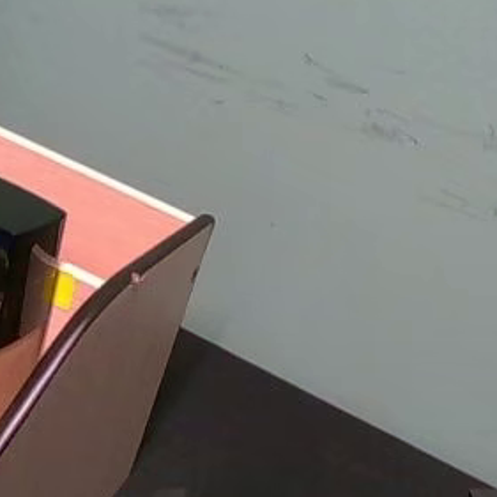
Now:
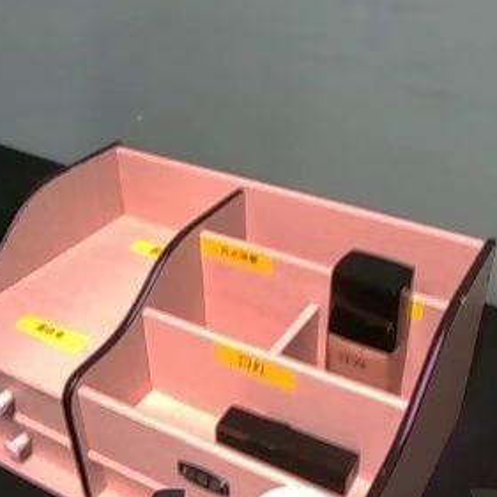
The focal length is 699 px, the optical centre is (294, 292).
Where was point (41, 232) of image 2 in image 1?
out of view
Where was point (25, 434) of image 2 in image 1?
out of view
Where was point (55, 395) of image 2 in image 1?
out of view
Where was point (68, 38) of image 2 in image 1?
out of view
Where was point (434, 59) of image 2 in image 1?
[186, 4]
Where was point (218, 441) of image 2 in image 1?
out of view
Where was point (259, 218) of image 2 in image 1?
out of view
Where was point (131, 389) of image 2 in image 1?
out of view
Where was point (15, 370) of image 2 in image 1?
out of view
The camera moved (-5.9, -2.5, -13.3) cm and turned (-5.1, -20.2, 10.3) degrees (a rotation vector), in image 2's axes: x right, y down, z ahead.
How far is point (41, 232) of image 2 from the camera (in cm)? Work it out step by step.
In image 1: out of view, so can't triangulate
Depth by eye ≈ 45.5 cm
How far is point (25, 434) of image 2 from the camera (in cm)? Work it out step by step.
In image 1: out of view, so can't triangulate
Depth by eye ≈ 41.5 cm
